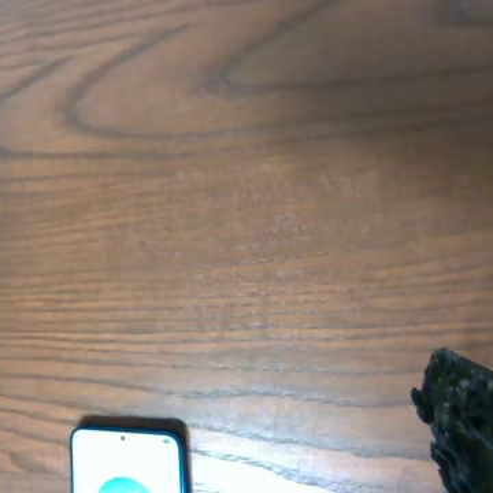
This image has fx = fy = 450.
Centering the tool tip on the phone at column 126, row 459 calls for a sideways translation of three centimetres to the left.
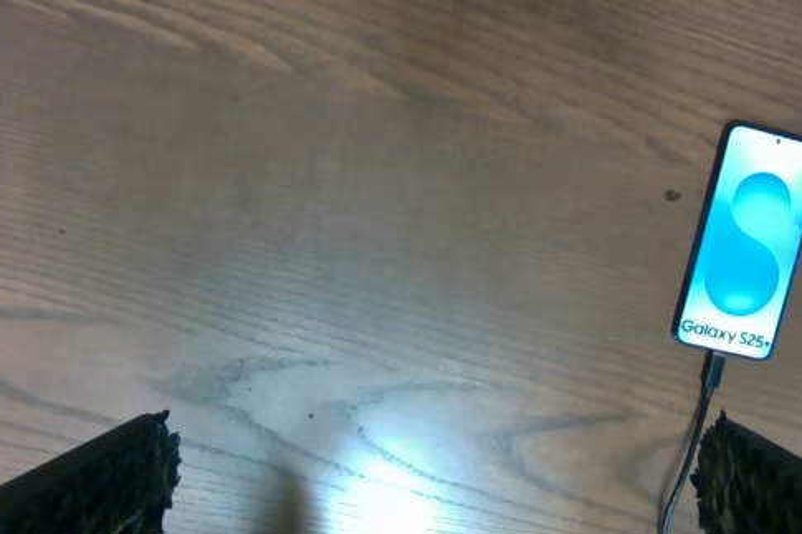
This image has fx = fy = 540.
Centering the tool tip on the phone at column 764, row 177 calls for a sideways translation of twenty-three centimetres to the right.
